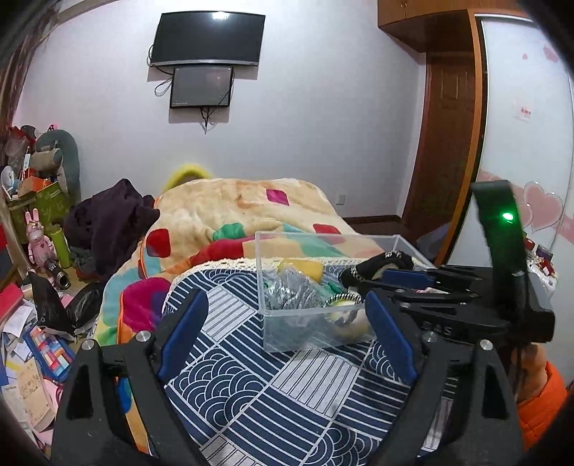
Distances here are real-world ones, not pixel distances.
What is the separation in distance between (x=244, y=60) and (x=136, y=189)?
1140mm

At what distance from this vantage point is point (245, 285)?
312mm

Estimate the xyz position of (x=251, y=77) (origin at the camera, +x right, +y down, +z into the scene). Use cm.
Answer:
(-24.4, -104.7, 121.5)

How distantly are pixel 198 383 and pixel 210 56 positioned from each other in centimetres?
155.3

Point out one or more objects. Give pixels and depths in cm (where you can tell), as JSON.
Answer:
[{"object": "smaller screen", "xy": [202, 87], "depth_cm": 108.0}, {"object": "blue-and-white patterned cloth", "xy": [251, 387], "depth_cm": 17.3}, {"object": "dark television", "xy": [210, 38]}, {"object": "clear plastic box", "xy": [305, 333]}]

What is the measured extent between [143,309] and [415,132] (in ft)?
8.325

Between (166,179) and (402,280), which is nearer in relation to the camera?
(402,280)

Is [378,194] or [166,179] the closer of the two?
[166,179]

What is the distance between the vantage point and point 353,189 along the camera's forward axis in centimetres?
196.2

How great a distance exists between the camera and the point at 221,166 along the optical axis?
1.448 m

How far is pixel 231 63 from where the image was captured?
1.073 m

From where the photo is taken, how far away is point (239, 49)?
3.396 ft

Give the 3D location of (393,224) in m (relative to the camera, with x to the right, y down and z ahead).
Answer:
(1.173, -0.083, 2.261)

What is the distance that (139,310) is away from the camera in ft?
1.216

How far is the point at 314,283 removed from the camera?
0.279 meters

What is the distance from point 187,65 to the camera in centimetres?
98.2

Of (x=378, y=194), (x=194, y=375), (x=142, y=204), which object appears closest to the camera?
(x=194, y=375)

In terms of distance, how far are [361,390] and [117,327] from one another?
1.541 ft
